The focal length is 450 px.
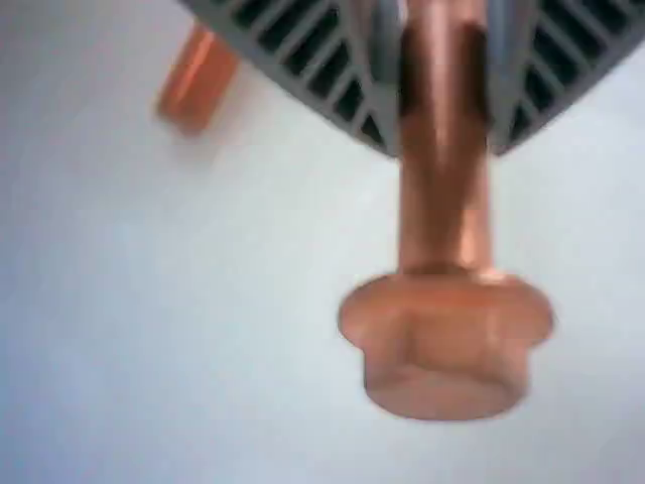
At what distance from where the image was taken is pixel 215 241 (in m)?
0.17

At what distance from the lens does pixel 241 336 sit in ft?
0.62

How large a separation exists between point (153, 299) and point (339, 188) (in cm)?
8.5

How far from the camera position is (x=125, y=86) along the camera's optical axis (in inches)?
6.13

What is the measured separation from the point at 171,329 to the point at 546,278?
0.16 m

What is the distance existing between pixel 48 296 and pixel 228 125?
0.316ft

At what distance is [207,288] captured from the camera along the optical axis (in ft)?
0.59

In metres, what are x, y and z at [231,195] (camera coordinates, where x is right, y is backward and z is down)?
(-0.034, -0.170, -0.018)

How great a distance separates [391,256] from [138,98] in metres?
0.11

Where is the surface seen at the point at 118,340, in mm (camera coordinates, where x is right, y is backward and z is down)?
(-82, -184, 40)

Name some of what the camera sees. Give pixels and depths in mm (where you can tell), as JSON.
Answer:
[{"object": "copper-coloured bolt", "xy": [443, 333]}, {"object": "plain white sheet", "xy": [151, 333], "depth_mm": 184}]

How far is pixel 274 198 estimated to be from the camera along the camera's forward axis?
6.76 inches

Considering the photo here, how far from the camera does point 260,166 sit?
0.17 m

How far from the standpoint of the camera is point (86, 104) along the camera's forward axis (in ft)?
0.51

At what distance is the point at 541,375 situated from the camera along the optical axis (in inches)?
8.06
